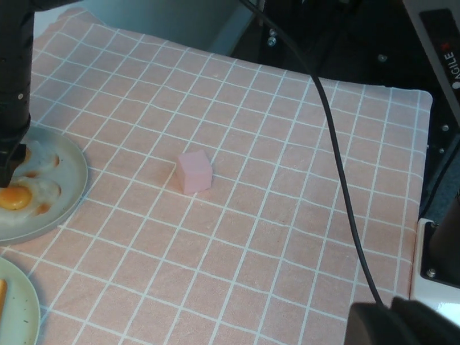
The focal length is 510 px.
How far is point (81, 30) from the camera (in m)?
0.903
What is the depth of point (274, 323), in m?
0.529
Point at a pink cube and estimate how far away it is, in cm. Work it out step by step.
Pixel: (193, 171)
Edge pixels: (188, 153), (199, 191)
Apparent size = √((199 − 188)² + (191 − 153)²) = 40 px
True size ≈ 5.2 cm
Depth = focal length × true size / apparent size = 510 × 5.2 / 40 = 66.3 cm
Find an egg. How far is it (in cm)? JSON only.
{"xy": [11, 204], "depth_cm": 60.2}
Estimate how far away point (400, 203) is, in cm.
65.3
